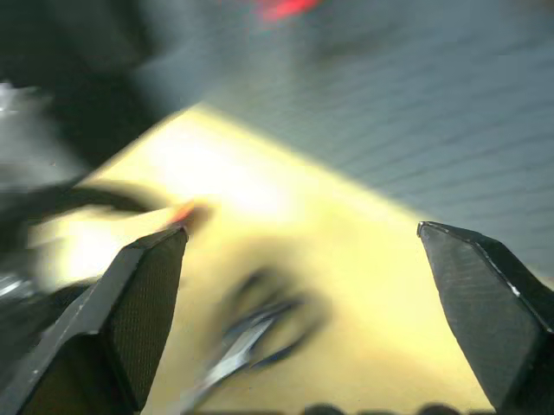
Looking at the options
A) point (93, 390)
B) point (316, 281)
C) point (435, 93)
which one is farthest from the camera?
point (316, 281)

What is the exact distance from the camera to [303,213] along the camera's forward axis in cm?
36.5

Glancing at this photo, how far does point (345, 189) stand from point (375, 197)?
3.3 cm

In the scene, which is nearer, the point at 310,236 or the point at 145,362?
the point at 145,362

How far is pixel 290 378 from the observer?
0.272 metres

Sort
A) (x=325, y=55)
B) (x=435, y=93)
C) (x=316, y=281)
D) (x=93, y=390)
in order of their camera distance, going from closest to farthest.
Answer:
(x=93, y=390) < (x=435, y=93) < (x=325, y=55) < (x=316, y=281)

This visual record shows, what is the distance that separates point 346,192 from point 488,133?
162mm

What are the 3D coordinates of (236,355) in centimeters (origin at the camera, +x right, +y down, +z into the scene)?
(-3.1, 12.9, 29.2)

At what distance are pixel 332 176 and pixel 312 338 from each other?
17.7cm

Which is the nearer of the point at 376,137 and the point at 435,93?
the point at 435,93

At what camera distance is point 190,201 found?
420mm

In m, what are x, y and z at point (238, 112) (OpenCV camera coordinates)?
(-0.048, -0.132, 0.477)

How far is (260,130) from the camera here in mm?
462

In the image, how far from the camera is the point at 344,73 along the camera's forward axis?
271mm

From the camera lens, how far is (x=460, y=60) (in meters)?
0.195

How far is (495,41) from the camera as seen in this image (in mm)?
176

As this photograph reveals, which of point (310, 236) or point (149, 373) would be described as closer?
point (149, 373)

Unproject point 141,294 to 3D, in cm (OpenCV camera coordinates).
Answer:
(-2.9, 1.9, 7.4)

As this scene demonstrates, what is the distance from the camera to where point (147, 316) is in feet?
0.250

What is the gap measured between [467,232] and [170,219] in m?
0.373

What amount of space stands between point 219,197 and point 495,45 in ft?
1.015

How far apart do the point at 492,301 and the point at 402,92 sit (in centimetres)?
20.4

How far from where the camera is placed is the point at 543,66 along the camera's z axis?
0.168 meters
